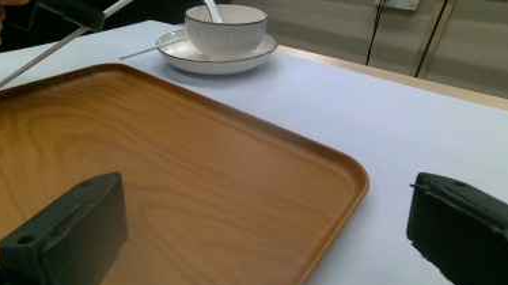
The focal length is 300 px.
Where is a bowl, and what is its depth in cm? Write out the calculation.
Pixel: (224, 40)
Edge pixels: (188, 31), (265, 31)
Span in pixels = 265 - 188 = 77 px
Physical span ≈ 10.3 cm
Depth = focal length × physical span / span in pixels = 300 × 10.3 / 77 = 40.1 cm
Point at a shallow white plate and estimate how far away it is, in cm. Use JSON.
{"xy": [227, 64], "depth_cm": 37.9}
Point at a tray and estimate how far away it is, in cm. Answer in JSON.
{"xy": [243, 193], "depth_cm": 22.7}
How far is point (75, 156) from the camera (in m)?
0.26
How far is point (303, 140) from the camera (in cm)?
26.8
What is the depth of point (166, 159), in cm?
25.7
